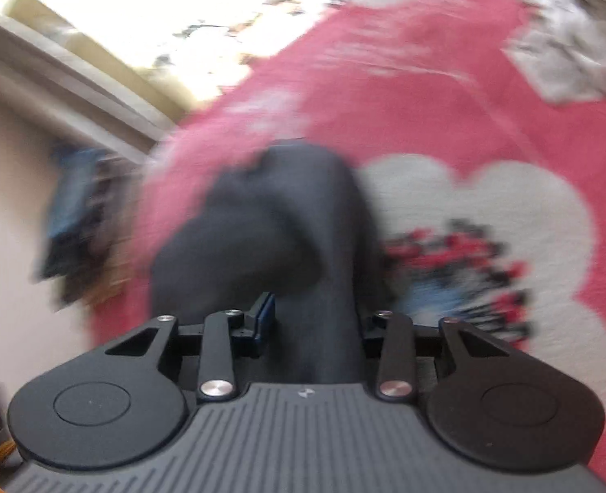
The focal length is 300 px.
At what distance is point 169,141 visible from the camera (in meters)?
0.51

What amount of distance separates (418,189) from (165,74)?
1.97m

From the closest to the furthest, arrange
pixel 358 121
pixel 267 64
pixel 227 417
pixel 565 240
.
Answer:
1. pixel 227 417
2. pixel 565 240
3. pixel 358 121
4. pixel 267 64

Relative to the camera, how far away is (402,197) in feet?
0.64

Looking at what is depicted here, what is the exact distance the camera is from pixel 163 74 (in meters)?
1.55

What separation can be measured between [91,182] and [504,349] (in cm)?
57.0

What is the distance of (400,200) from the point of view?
0.641 feet

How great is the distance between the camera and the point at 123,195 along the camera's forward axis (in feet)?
1.55

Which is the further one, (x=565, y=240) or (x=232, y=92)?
(x=232, y=92)

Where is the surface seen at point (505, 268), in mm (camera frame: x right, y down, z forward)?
(110, 13, 140)

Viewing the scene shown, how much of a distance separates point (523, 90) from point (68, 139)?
5.275ft

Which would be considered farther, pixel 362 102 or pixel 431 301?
pixel 362 102

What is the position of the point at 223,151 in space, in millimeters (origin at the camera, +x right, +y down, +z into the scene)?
(-101, -118, 360)

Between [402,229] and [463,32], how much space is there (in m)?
0.21

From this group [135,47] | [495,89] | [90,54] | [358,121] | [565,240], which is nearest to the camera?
[565,240]

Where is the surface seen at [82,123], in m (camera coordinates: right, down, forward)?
(-1.043, -0.559, 1.064)

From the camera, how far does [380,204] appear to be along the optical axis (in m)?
0.20

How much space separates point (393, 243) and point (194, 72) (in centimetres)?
221.7

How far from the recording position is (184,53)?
1.74 metres

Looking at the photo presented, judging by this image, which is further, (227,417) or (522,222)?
(522,222)

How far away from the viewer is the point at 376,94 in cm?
24.2

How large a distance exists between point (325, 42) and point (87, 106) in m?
1.38

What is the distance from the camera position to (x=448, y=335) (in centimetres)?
8.0
